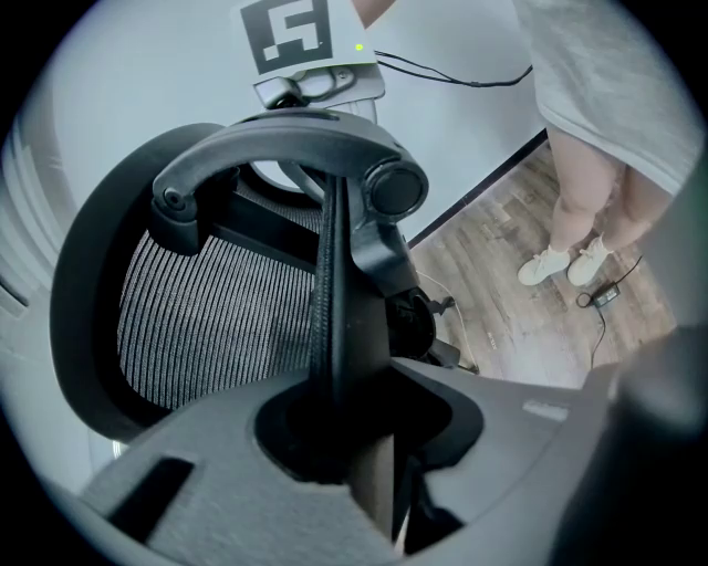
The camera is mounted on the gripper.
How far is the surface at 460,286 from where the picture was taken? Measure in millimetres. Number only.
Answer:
826
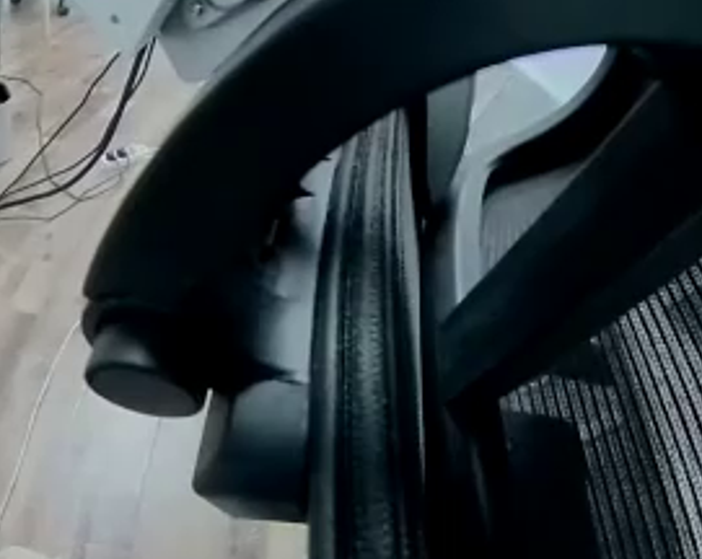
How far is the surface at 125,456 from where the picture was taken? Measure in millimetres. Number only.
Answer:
761
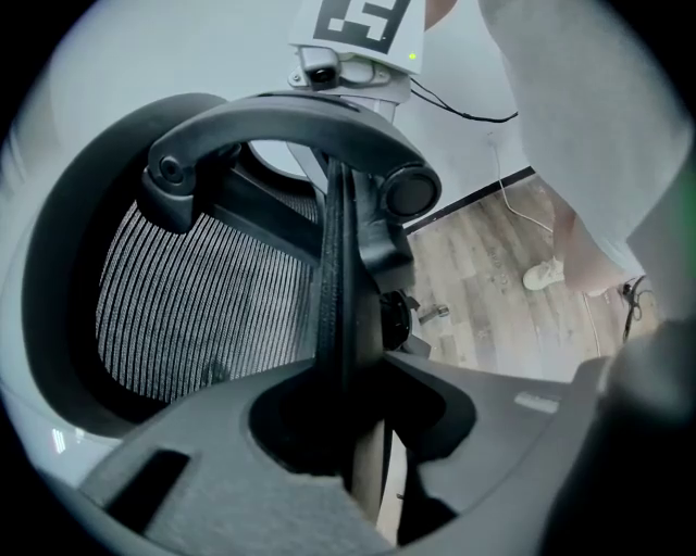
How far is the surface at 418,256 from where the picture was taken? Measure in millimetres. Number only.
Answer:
1029
